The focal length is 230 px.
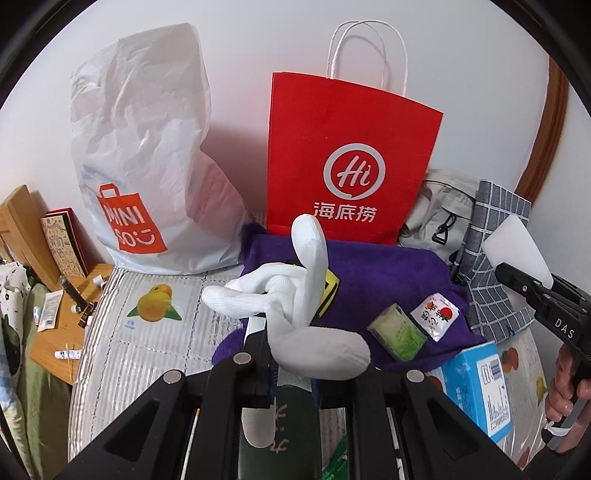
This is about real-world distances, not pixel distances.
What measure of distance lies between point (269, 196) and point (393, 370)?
10.84 inches

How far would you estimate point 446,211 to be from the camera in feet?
1.097

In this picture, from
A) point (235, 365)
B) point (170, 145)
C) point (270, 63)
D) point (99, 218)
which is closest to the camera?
point (235, 365)

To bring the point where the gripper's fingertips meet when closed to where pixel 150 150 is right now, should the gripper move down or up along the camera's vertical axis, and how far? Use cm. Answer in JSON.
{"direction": "up", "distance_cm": 13.2}

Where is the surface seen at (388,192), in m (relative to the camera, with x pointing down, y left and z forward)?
(-0.092, -0.139, 0.297)

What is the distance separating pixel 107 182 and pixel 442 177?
46.5cm

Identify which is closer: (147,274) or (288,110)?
(288,110)

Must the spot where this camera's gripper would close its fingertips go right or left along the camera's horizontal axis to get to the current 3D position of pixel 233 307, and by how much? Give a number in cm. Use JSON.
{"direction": "left", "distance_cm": 2.9}

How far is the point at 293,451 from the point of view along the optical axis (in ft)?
0.455

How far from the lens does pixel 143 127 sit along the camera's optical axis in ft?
0.477

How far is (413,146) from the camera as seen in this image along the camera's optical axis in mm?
245

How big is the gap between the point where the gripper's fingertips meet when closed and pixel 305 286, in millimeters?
26

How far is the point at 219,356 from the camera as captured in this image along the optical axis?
0.208 meters

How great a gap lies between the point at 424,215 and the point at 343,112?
0.242 m

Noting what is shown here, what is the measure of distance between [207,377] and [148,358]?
0.235 m

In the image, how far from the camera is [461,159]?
1.210ft

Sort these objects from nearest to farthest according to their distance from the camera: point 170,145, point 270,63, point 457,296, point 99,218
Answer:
point 170,145 < point 99,218 < point 270,63 < point 457,296

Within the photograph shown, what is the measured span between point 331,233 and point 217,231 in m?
0.173

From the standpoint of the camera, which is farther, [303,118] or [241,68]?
[241,68]

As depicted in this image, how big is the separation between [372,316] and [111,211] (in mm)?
367

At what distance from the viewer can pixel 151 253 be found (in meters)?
0.247

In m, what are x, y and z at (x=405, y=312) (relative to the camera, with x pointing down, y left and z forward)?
(0.085, -0.173, 0.310)

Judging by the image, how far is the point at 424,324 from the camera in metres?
0.289

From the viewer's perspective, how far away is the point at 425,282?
336mm

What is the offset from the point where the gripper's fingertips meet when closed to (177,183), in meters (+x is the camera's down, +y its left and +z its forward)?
(-0.105, 0.109, 0.059)

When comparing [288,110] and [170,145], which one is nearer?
[170,145]

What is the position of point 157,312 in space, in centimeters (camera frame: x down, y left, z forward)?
(7.9, 18.9, 27.3)
